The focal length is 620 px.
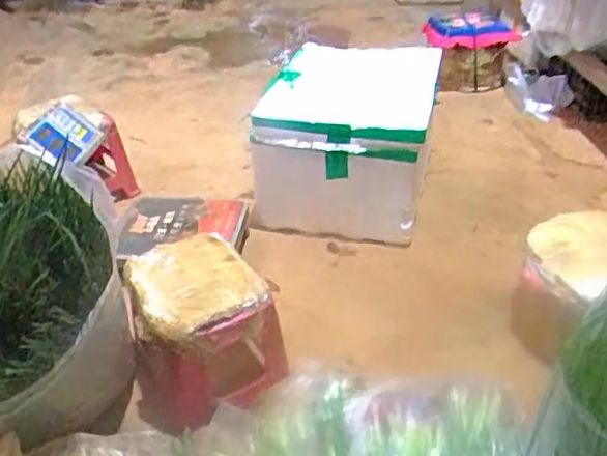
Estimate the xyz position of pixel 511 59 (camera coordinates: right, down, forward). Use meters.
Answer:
(0.759, -0.615, 2.276)

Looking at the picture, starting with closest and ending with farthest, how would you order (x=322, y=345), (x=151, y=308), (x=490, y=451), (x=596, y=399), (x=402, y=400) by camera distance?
(x=596, y=399)
(x=490, y=451)
(x=402, y=400)
(x=151, y=308)
(x=322, y=345)

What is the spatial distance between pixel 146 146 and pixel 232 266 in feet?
3.34

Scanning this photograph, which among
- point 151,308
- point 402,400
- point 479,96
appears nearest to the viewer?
point 402,400

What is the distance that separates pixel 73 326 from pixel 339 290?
867 millimetres

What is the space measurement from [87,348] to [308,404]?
15.45 inches

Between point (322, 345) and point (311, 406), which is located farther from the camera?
point (322, 345)

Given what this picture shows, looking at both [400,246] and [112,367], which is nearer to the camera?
[112,367]

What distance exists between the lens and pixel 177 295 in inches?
45.06

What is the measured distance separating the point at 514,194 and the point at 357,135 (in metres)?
0.50

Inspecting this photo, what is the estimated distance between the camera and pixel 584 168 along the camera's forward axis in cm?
180.3

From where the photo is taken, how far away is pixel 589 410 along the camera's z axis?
68.5 cm

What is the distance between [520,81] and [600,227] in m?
1.22

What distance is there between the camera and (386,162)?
1.48 m

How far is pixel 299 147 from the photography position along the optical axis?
1.50 metres

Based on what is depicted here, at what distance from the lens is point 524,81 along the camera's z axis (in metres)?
2.36

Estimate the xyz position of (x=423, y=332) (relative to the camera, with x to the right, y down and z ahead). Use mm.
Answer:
(274, 238, 1425)

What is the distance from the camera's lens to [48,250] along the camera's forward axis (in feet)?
3.08

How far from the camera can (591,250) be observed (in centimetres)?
124.6

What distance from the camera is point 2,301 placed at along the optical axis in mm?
843

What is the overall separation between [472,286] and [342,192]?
0.39 metres

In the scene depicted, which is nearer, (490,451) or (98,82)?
(490,451)

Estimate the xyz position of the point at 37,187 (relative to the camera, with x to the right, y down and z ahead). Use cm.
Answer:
(-44.7, -6.9, 104.9)
